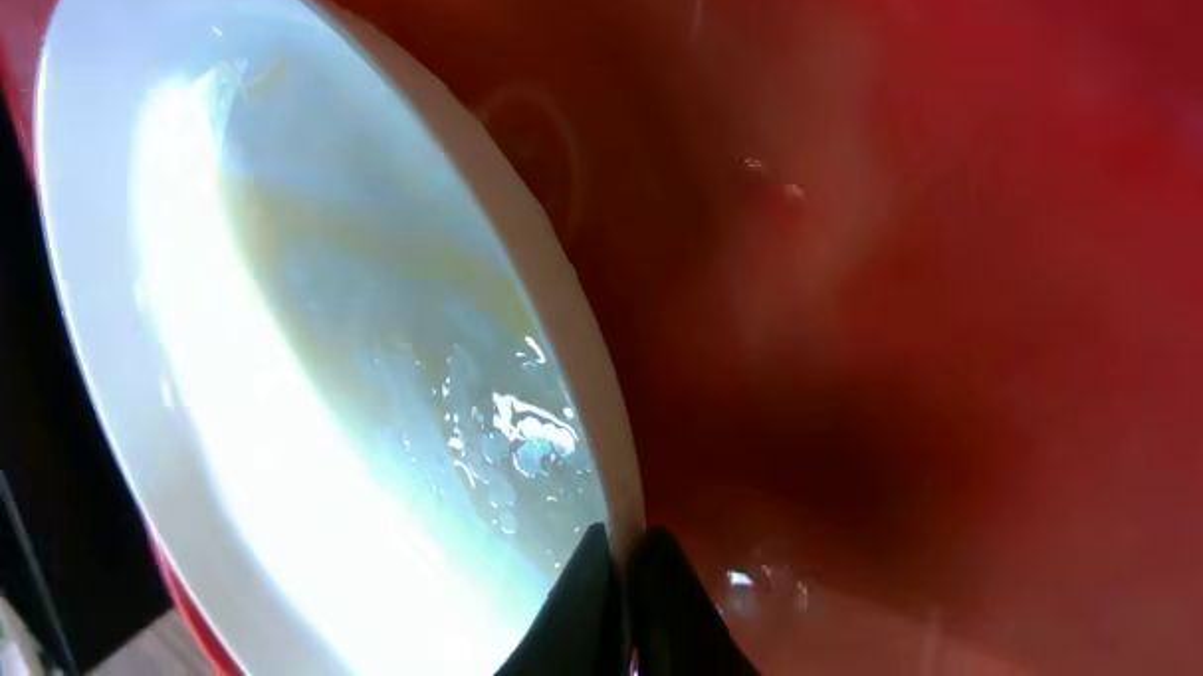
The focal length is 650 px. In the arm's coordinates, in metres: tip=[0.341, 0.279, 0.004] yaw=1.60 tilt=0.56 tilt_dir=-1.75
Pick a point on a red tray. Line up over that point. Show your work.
Red tray: at (952, 260)
Going straight down, the gripper lands at: (659, 518)
Gap right in the image ≈ 0.035 m
Gap up in the image ≈ 0.047 m
Image right, in the arm's axes = (cos(yaw), sin(yaw)) = (cos(1.60), sin(1.60)) = (-0.029, 1.000)
Image up, in the arm's axes = (-sin(yaw), cos(yaw)) = (-1.000, -0.029)
Move = gap right · image right + gap up · image up = 0.035 · (-0.029, 1.000) + 0.047 · (-1.000, -0.029) = (-0.048, 0.034) m
Goal = tip + move = (0.341, 0.279) + (-0.048, 0.034) = (0.293, 0.313) m
Distance to move = √((-0.048)² + 0.034²) = 0.059 m
Already lined up (within 0.02 m)? 0.059 ≥ 0.02, so no
